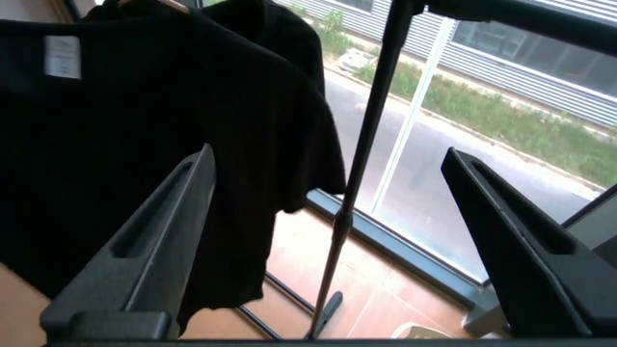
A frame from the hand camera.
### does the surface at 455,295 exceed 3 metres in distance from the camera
nope

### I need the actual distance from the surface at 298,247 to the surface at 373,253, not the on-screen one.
0.34 metres

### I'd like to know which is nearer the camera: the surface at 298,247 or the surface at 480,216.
the surface at 480,216

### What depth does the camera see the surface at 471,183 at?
0.12 metres

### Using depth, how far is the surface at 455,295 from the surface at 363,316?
0.39 metres

